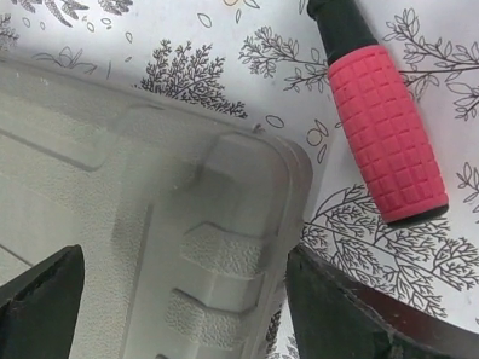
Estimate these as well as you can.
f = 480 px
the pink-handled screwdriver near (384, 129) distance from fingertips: 7.1 centimeters
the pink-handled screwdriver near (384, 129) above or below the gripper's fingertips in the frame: above
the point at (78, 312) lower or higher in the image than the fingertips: lower
